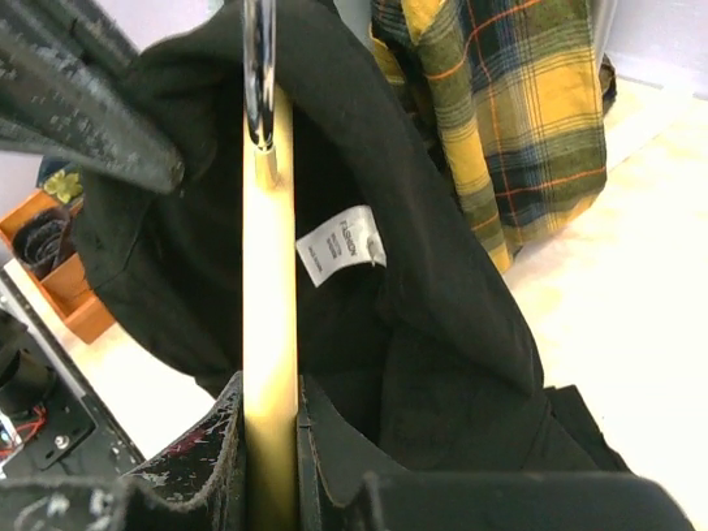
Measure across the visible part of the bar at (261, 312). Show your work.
Real span ≈ 1.1 cm
Endpoints: (242, 312), (295, 312)
Span in pixels = 295 - 242 = 53 px
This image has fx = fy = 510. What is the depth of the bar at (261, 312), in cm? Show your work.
Depth = focal length × real span / span in pixels = 510 × 1.1 / 53 = 10.6 cm
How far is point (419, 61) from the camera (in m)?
0.343
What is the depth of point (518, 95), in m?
0.359
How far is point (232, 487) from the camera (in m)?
0.080
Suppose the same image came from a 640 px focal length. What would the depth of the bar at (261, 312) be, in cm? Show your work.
Depth = focal length × real span / span in pixels = 640 × 1.1 / 53 = 13.3 cm
